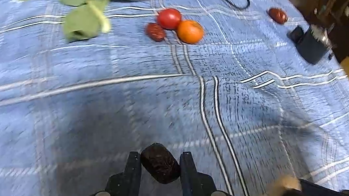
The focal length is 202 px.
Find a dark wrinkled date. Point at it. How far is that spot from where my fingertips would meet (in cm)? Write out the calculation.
Where the fingertips would meet: pixel (160, 157), depth: about 13.1 cm
Dark wrinkled date: pixel (161, 168), depth: about 10.9 cm
Forward = object depth - fingertip depth = 10.9 - 13.1 = -2.2 cm
Right of the fingertips: about 0.1 cm
Down from the fingertips: about 0.1 cm
Total distance = sqrt(forward^2 + right^2 + down^2) = sqrt((-2.2)^2 + 0.1^2 + 0.1^2) = 2.2 cm
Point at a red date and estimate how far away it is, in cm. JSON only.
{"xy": [155, 32], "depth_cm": 23.0}
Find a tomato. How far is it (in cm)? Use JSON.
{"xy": [169, 19], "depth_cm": 23.8}
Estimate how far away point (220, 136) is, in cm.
18.8
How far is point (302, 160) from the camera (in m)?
0.190
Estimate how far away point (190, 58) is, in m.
0.232
